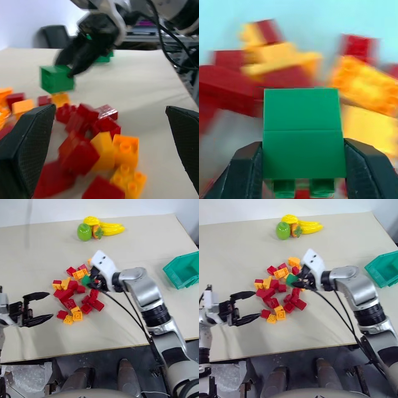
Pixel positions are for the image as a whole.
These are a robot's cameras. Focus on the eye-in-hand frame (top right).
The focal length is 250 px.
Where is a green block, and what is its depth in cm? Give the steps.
Location: (303, 141)
Edges: (262, 144), (343, 142)
Size in the image = sqrt((343 - 262)^2 + (144 - 142)^2) = 81 px
True size ≈ 3.1 cm
Distance from the camera = focal length * true size / size in the image = 250 * 3.1 / 81 = 9.6 cm
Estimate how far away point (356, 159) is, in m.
0.081
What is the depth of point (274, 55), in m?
0.191
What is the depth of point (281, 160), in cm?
9.3
